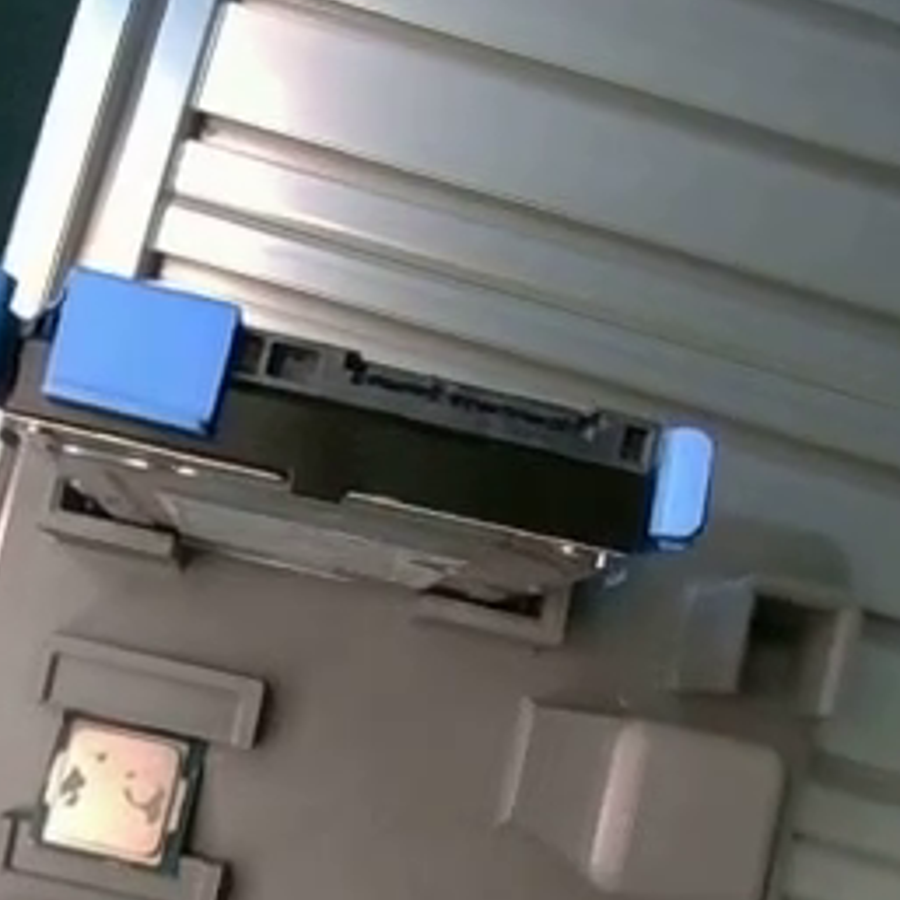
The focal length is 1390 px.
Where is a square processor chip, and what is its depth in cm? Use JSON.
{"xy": [117, 786], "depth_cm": 35.1}
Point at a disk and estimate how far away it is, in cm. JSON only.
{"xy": [414, 428], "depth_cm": 21.5}
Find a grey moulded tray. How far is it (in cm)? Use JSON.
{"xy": [379, 877], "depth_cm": 35.9}
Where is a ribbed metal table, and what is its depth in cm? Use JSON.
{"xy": [800, 131], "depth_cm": 37.9}
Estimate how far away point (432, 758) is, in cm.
36.1
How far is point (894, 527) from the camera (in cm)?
37.5
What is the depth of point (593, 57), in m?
0.378
